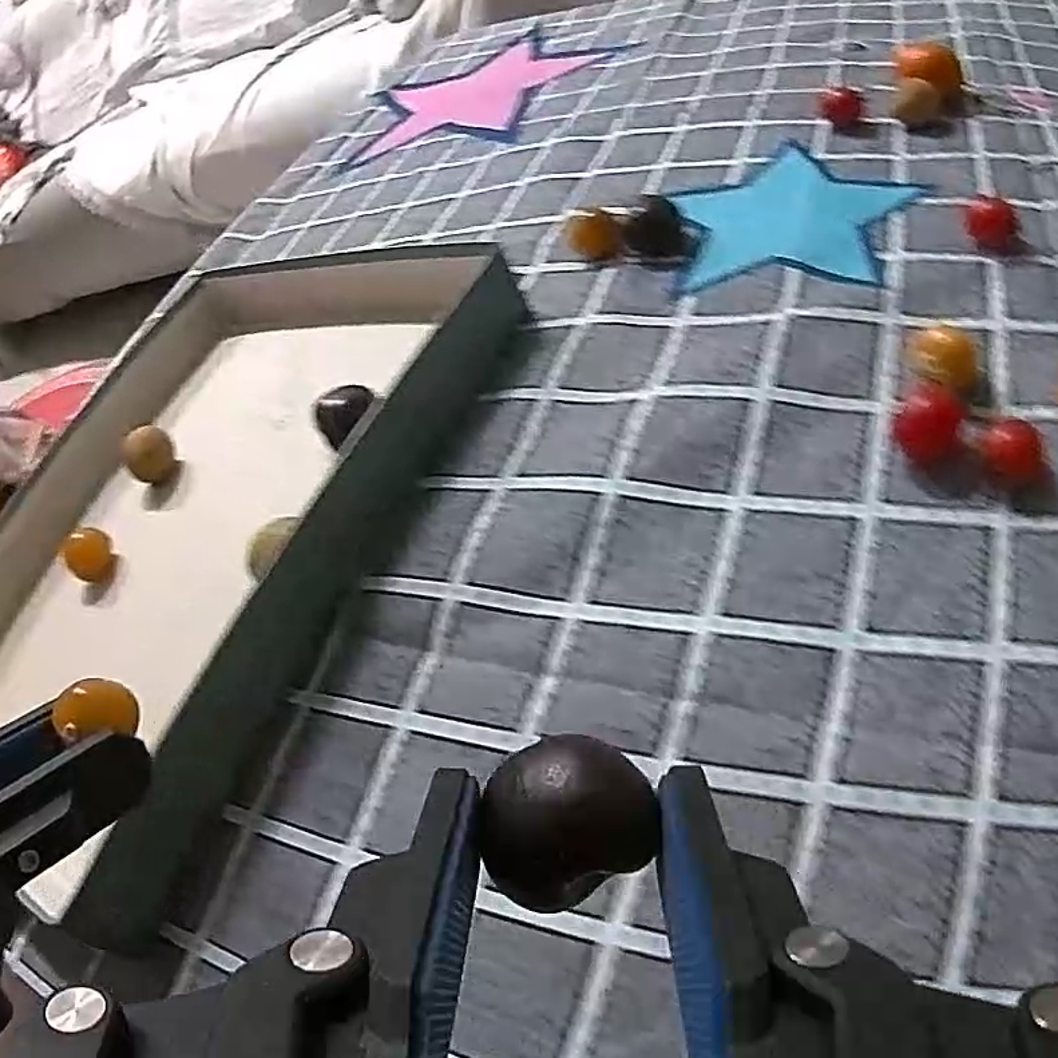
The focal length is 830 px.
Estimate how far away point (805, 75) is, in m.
0.396
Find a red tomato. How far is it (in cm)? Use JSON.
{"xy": [928, 420], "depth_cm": 21.5}
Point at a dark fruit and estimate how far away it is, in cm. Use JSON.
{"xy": [565, 812], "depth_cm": 11.2}
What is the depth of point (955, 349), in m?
0.226
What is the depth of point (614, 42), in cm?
51.3
